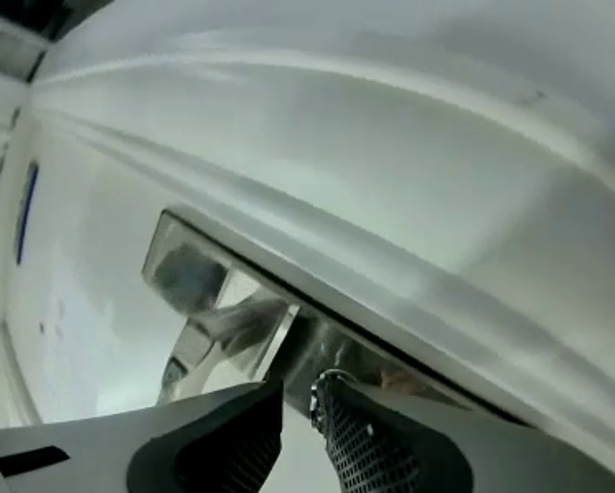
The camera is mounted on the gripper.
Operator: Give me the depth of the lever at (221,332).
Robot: I'd say 11.6 cm.
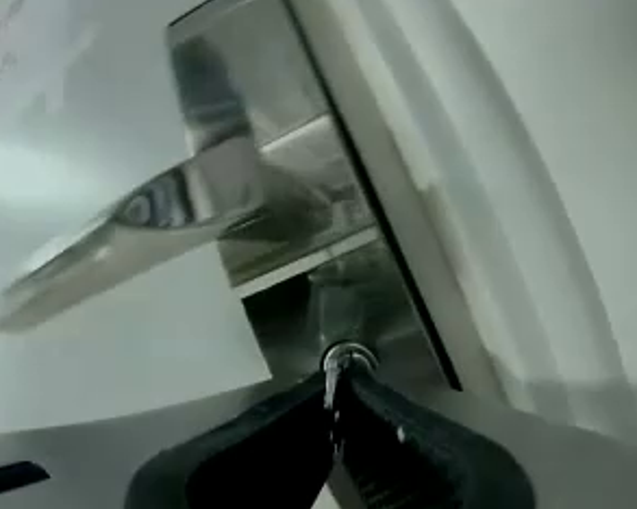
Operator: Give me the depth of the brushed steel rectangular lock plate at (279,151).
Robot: I'd say 12.9 cm.
